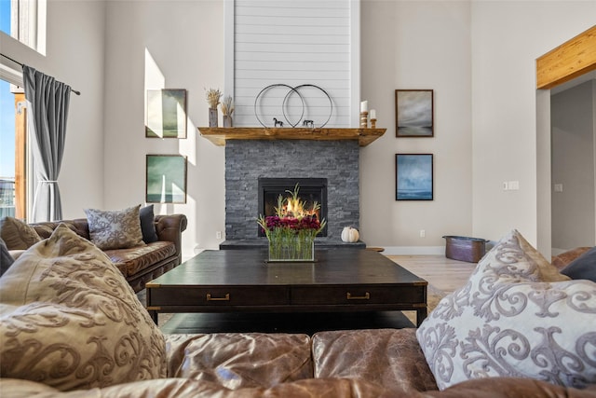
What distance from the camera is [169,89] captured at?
5.06 meters

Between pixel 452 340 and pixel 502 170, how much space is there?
14.8ft

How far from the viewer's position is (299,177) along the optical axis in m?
4.75

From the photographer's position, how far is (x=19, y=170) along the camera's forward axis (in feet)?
12.0

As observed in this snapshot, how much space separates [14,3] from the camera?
140 inches

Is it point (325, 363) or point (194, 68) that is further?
point (194, 68)

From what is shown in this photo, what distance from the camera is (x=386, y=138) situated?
17.0 ft

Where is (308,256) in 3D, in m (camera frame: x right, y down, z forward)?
(0.08, 0.45, 2.50)

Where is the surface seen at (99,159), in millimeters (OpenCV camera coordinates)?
(-3072, -604, 4957)

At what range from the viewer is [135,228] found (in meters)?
3.25

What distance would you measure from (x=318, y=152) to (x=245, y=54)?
178 cm

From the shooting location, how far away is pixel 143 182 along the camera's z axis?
507 centimetres

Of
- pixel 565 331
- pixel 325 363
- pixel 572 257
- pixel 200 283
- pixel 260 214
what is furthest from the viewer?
pixel 260 214

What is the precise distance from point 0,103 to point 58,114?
509 mm

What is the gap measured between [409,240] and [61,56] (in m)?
5.54

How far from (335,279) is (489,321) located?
4.16ft

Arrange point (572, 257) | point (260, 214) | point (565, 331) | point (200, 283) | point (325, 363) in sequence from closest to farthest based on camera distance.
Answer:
point (565, 331) → point (325, 363) → point (572, 257) → point (200, 283) → point (260, 214)

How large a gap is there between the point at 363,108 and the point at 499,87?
1.98 metres

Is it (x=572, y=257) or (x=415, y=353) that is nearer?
(x=415, y=353)

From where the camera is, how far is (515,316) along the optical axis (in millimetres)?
664

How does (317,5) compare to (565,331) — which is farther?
(317,5)

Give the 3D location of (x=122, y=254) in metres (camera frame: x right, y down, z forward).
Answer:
(-1.50, 0.48, 2.74)

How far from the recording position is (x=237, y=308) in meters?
1.82
